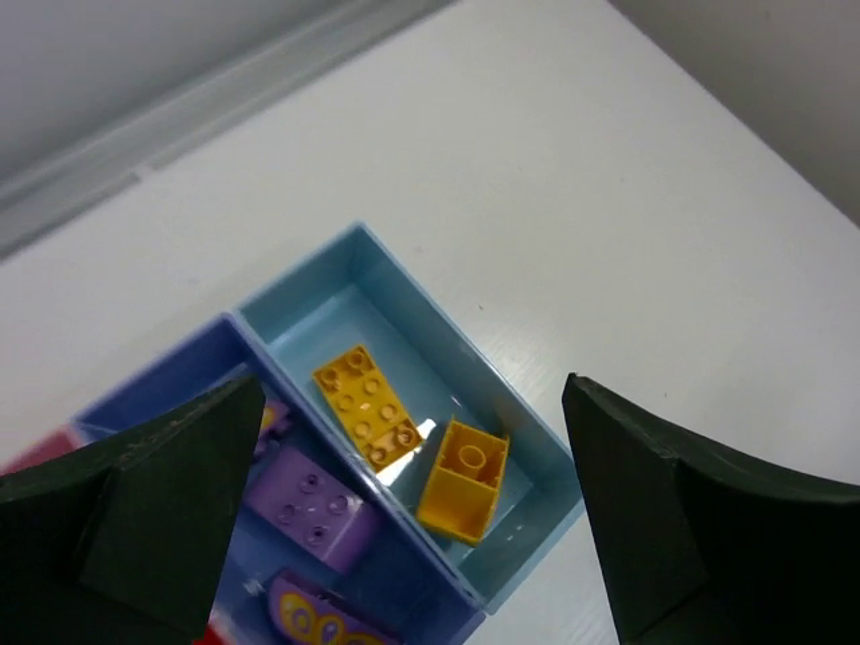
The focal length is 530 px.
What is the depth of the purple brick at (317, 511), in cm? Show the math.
True size ≈ 5.9 cm
Endpoints: (265, 472), (365, 548)
Apparent size = √((365 - 265)² + (548 - 472)²) = 126 px
Depth = focal length × true size / apparent size = 530 × 5.9 / 126 = 24.8 cm
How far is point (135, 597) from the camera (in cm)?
8.7
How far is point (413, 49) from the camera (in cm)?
38.7
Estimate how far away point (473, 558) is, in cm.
26.9
